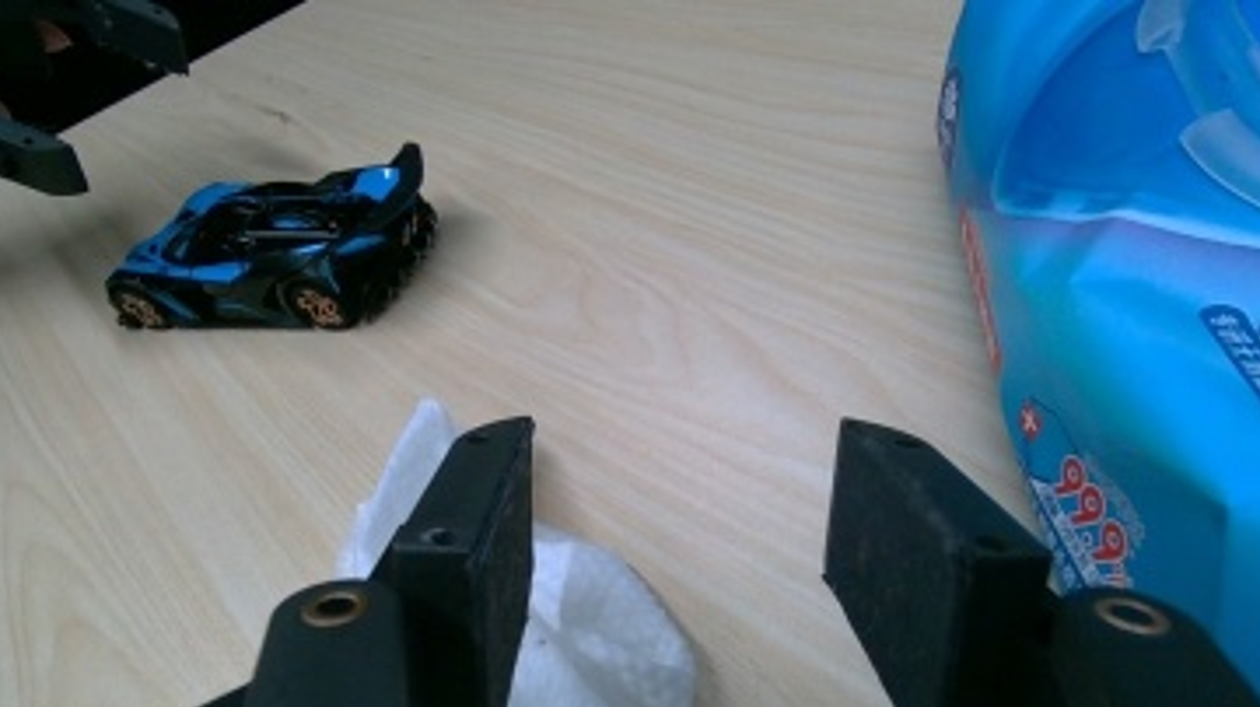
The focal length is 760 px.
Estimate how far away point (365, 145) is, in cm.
37.4
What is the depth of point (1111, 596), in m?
0.068
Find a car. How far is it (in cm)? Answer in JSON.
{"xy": [278, 253], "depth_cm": 26.7}
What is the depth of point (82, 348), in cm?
31.1
